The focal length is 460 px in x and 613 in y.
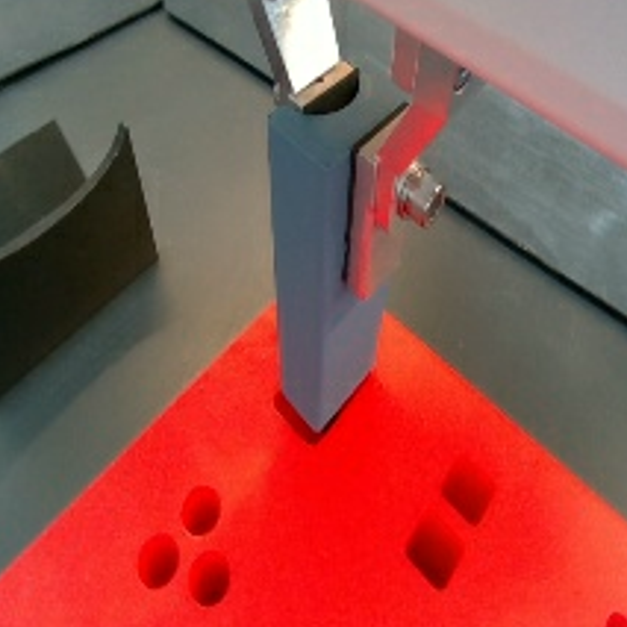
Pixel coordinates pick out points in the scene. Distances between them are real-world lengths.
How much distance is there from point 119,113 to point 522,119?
1.044 feet

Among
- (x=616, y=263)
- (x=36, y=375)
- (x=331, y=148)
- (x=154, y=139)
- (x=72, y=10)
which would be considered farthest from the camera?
(x=72, y=10)

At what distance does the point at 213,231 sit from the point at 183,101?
0.130 m

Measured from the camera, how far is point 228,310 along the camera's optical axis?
0.947ft

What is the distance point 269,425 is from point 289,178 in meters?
0.088

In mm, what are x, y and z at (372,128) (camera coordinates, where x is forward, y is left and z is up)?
(131, -17, 39)

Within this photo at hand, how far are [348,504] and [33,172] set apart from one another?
274mm

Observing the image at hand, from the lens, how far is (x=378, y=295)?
0.178m

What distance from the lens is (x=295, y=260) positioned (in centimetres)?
15.1

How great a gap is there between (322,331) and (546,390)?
171 mm

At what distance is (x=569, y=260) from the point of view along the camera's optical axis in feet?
0.996

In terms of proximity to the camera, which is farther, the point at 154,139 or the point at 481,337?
the point at 154,139

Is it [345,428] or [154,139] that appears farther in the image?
[154,139]

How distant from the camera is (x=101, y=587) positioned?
159 mm

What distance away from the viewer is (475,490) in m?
0.190

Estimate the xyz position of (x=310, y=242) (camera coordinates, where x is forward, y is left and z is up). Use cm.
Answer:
(14.3, 0.1, 1.6)

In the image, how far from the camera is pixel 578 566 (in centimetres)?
16.7

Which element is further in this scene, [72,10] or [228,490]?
[72,10]

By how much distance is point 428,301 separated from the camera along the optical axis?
0.973ft

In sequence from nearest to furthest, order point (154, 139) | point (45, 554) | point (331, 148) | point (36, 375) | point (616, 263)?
1. point (331, 148)
2. point (45, 554)
3. point (36, 375)
4. point (616, 263)
5. point (154, 139)

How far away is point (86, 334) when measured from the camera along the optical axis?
0.277m

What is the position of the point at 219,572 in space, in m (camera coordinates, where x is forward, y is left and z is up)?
(0.171, 0.036, -0.074)

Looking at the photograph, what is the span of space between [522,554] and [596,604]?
0.027 m
